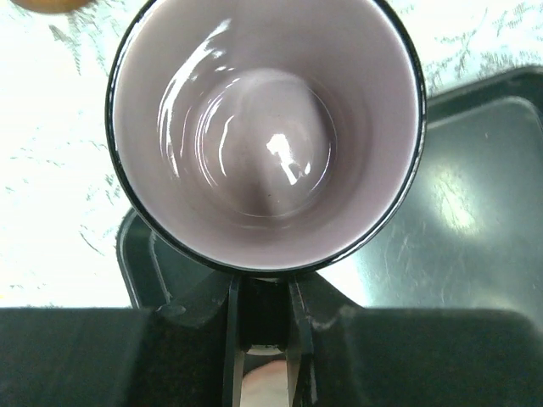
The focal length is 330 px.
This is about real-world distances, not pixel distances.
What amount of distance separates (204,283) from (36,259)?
0.221m

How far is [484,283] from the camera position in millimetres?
244

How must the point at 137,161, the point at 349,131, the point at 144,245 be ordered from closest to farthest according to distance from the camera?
the point at 137,161
the point at 349,131
the point at 144,245

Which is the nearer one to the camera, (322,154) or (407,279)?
(322,154)

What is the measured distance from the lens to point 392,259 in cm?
24.6

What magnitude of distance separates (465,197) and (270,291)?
20.6cm

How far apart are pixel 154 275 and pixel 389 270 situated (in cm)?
17.4

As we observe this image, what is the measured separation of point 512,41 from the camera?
252mm

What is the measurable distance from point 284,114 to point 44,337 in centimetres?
10.7

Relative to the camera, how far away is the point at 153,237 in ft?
0.807

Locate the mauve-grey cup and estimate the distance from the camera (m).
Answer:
(264, 128), 0.124 m

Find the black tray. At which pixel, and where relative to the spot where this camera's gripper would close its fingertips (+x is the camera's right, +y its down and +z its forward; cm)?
[474, 220], offset (15.5, -0.9, 9.7)

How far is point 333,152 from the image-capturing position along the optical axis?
0.128 m

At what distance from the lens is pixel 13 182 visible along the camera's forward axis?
24.9cm

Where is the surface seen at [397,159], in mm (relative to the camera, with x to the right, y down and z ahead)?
(35, -14, 94)

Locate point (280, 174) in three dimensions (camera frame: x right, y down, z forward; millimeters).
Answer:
(3, -13, 126)

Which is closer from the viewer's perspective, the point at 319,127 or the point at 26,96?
the point at 319,127

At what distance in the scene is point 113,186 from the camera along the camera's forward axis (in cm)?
24.9

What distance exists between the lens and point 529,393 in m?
0.029
